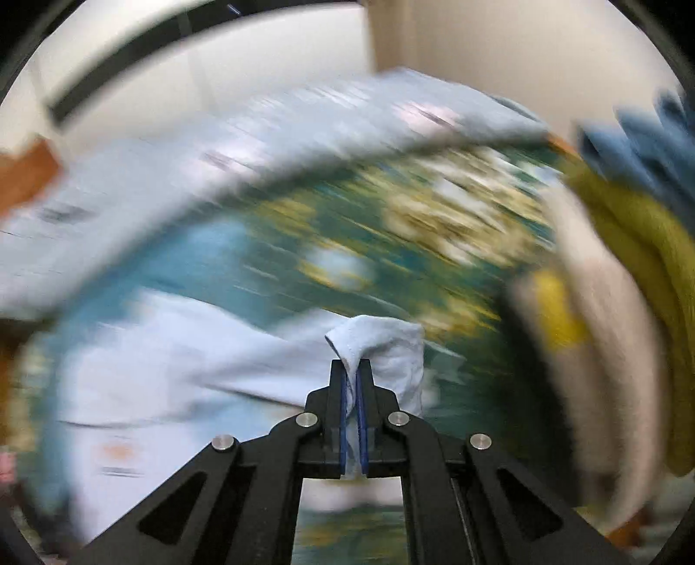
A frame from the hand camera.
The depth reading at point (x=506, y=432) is 0.198 metres.
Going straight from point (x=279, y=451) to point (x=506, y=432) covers 0.232 metres.
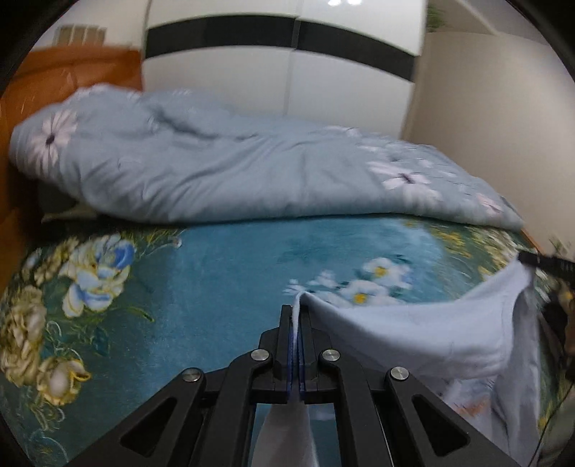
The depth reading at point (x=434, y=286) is 0.346 metres.
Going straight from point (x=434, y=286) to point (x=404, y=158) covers 0.598 metres.
